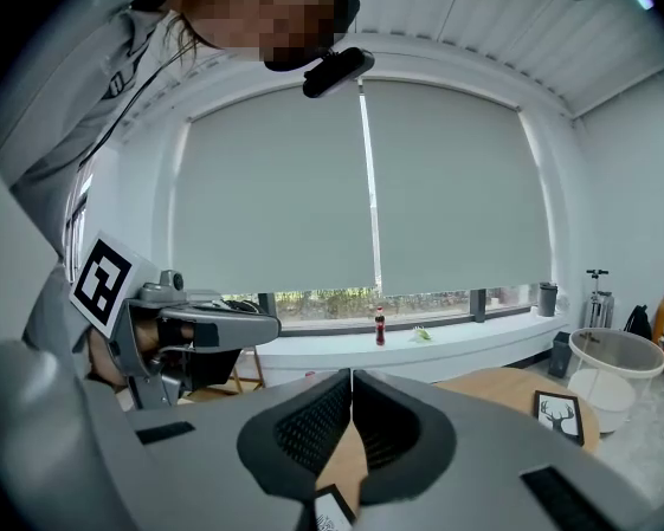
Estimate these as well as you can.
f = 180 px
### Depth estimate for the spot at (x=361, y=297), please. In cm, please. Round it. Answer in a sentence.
The camera's distance to the spot at (x=361, y=297) comes out to 125 cm.

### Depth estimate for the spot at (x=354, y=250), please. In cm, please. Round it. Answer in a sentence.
The camera's distance to the spot at (x=354, y=250) comes out to 110 cm.

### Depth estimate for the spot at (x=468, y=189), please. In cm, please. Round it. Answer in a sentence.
The camera's distance to the spot at (x=468, y=189) comes out to 104 cm.

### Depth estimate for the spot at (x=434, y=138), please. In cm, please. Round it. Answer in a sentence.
The camera's distance to the spot at (x=434, y=138) comes out to 106 cm.

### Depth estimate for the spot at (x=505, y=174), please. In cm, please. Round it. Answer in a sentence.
The camera's distance to the spot at (x=505, y=174) comes out to 99 cm.

